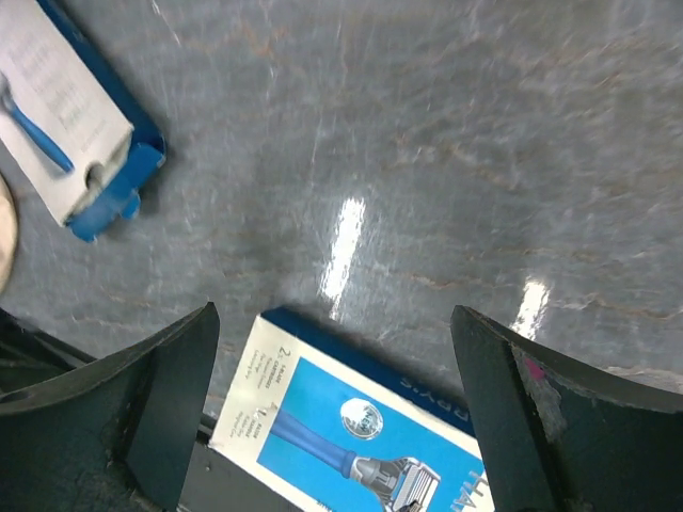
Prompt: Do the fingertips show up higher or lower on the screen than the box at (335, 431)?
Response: higher

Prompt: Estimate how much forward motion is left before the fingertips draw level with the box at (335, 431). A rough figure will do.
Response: 0.01 metres

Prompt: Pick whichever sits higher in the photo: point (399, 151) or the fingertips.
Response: point (399, 151)

